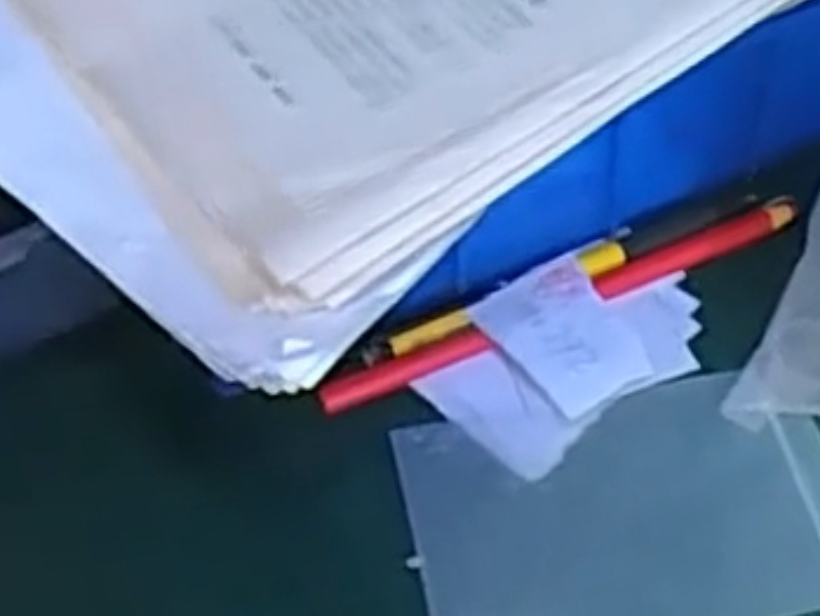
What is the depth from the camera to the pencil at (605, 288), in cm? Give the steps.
Opposite edges: (317, 394), (792, 198)
Real span across the view: about 16.3 cm
Apparent span = sqrt((792 - 317)^2 + (394 - 198)^2) = 514 px
Focal length: about 1470 px
Depth = focal length * real span / apparent span = 1470 * 16.3 / 514 = 46.6 cm
